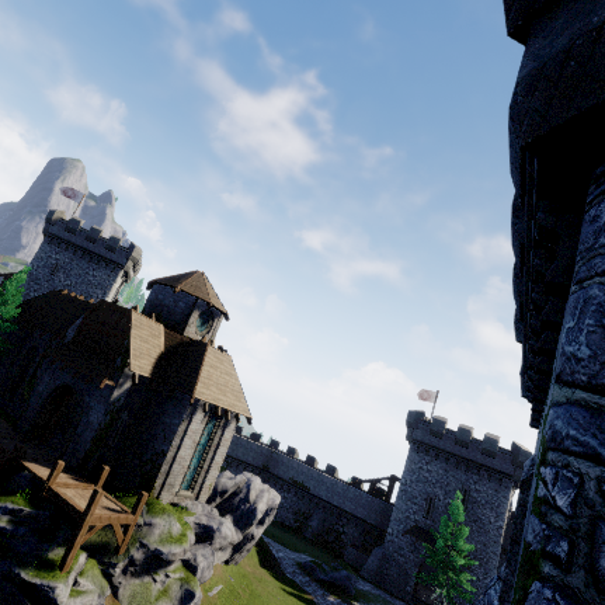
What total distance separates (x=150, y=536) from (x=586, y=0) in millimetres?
25569

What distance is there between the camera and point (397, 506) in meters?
50.6

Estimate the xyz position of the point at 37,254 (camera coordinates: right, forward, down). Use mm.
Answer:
(-31602, 50084, -5792)

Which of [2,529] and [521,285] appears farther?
[2,529]

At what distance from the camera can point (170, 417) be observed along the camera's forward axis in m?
26.3

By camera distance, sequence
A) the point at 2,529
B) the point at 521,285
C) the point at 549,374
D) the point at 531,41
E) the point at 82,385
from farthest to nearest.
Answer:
the point at 82,385 → the point at 2,529 → the point at 521,285 → the point at 549,374 → the point at 531,41

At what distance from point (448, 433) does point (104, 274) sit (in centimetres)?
4278

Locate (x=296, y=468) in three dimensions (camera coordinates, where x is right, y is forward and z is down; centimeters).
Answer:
(-119, 5898, 2021)

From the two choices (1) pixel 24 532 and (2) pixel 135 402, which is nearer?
(1) pixel 24 532

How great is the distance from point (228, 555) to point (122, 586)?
28.5ft

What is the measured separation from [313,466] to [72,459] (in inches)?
1678

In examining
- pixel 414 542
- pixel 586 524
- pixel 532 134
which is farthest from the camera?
pixel 414 542

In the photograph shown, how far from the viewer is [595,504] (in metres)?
2.85

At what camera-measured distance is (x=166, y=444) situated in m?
25.8

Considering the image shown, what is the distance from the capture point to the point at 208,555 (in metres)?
25.4

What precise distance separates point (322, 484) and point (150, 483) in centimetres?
3552

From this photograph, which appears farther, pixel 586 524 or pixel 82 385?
pixel 82 385

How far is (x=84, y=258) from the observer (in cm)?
5190

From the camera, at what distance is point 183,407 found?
86.1 ft

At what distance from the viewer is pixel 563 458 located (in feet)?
10.0

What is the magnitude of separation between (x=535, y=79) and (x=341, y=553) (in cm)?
5809

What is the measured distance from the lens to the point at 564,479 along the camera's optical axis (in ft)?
9.81

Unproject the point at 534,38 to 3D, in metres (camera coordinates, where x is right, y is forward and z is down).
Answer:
(2.02, 3.94, -2.35)
